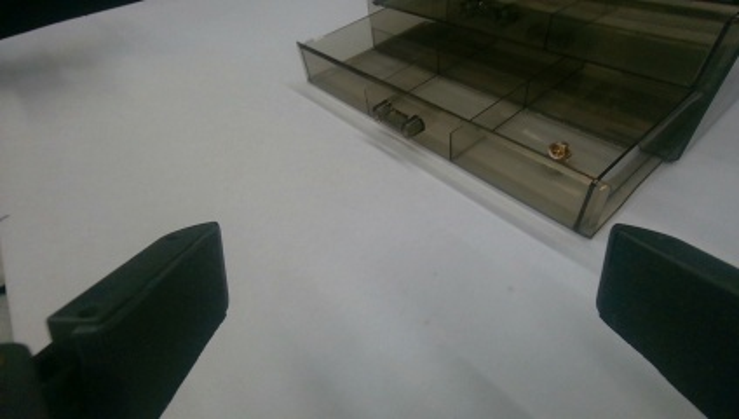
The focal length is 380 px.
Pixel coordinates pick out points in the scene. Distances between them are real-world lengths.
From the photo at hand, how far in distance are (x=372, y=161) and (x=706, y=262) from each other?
6.46 inches

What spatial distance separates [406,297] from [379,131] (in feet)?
0.392

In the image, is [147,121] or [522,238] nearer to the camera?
[522,238]

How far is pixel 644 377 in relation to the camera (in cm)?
12.2

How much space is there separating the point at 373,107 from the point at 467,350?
5.70 inches

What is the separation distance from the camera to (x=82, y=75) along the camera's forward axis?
364 mm

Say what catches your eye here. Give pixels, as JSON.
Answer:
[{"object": "open drawer", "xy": [487, 123]}]

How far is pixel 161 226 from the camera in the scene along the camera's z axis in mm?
199

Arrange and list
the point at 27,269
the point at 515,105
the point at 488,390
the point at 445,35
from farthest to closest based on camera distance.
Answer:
the point at 445,35 → the point at 515,105 → the point at 27,269 → the point at 488,390

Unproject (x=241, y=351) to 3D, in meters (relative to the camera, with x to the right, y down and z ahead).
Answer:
(-0.049, 0.054, 0.144)

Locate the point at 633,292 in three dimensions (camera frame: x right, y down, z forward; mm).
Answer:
(54, 17, 77)

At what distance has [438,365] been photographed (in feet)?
0.433

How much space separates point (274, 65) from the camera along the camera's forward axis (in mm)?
328

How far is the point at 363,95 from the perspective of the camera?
241mm

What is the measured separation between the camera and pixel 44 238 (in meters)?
0.202

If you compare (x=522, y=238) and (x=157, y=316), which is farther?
(x=522, y=238)

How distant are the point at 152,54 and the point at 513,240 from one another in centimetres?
39.8

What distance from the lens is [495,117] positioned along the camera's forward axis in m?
0.229
